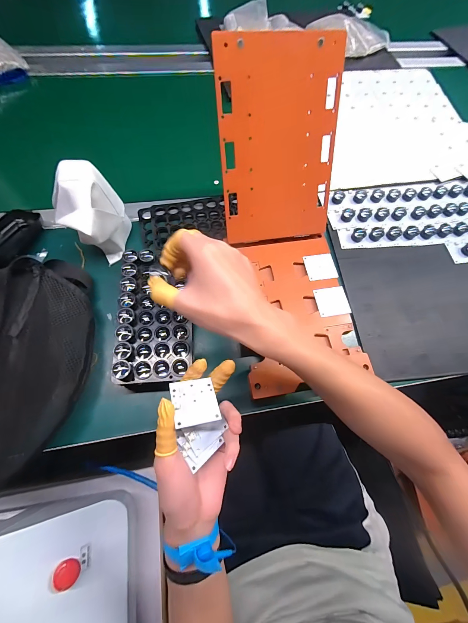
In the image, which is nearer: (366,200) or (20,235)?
(20,235)

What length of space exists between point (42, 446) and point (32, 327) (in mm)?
151

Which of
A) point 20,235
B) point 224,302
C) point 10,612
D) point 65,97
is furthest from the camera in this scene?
point 65,97

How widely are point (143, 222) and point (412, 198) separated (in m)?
0.511

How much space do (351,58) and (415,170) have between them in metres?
0.377

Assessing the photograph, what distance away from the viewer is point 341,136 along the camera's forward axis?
1.846 ft

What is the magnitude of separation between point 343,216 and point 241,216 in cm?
21.3

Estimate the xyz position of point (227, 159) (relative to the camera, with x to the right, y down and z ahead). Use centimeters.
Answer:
(-0.9, -20.2, 34.1)

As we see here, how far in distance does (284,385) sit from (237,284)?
169mm

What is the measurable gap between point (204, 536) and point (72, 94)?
957mm

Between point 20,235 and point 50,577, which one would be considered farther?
point 20,235

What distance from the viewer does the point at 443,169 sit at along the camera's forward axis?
0.541m

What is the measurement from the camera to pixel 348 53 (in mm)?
641

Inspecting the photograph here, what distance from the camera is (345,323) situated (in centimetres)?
37.3

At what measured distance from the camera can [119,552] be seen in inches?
15.10

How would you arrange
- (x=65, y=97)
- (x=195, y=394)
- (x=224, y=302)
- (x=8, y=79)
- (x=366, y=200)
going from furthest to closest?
1. (x=65, y=97)
2. (x=8, y=79)
3. (x=366, y=200)
4. (x=195, y=394)
5. (x=224, y=302)

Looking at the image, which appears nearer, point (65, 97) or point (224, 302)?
point (224, 302)

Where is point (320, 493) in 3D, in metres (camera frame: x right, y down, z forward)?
(0.142, 0.298, 0.420)

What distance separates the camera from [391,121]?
0.594 metres

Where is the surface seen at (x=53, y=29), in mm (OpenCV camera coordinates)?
(-502, -786, 716)

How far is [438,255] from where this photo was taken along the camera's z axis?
466mm

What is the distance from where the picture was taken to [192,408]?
0.250 m

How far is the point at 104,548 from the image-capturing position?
0.373 meters
